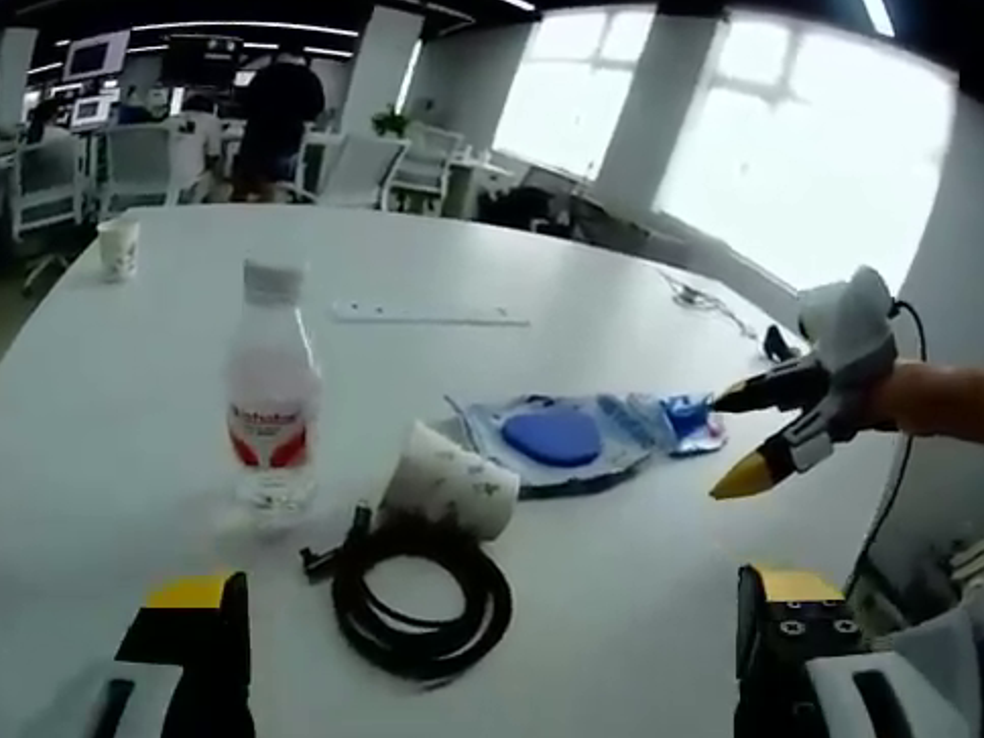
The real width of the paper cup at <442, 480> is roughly 0.047 m.
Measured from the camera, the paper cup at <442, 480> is 0.263 m away.
